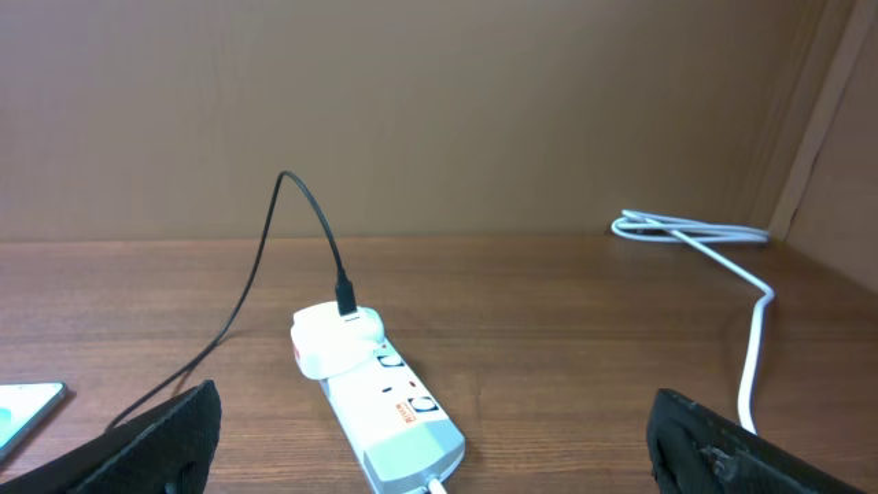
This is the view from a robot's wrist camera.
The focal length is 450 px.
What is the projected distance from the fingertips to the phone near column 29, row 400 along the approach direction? ~7.2 in
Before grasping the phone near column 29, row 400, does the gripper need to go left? Yes
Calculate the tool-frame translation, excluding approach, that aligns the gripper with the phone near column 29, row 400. Left: 12.3 in, down: 7.0 in
